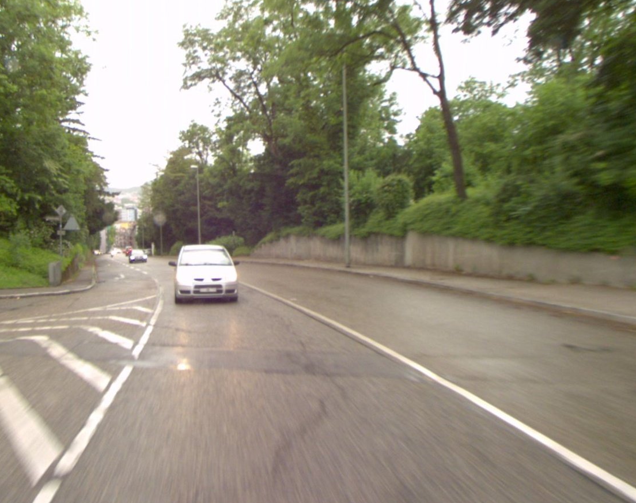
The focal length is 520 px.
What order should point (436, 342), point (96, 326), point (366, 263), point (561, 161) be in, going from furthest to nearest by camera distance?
point (366, 263)
point (561, 161)
point (96, 326)
point (436, 342)

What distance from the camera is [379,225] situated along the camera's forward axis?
24.6m

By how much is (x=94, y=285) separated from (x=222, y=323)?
15.6m

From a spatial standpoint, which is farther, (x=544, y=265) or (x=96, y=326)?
(x=544, y=265)

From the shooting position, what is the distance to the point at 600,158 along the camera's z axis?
41.6 feet

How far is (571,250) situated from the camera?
14.1 metres

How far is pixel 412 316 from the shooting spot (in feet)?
36.1

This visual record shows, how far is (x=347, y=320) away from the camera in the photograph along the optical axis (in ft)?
34.7

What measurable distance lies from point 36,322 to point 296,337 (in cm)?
580

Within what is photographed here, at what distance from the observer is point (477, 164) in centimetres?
2941

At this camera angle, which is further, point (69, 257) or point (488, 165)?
point (488, 165)

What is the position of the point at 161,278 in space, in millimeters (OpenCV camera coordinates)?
(-8386, 1381, 26486)

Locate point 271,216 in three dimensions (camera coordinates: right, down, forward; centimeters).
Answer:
(-383, -264, 3903)

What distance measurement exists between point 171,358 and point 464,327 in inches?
198

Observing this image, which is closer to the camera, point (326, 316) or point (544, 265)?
point (326, 316)

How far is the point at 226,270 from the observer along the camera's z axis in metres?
14.4

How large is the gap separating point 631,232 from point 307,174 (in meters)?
20.6

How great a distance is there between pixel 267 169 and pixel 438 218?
950 inches

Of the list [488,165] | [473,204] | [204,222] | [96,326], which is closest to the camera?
[96,326]

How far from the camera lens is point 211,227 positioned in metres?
62.1

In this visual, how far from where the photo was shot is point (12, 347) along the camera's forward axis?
7.82 meters

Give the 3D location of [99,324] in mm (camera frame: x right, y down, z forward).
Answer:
(-4601, 1515, 10323)

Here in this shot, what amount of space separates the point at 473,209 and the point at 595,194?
4.84 m
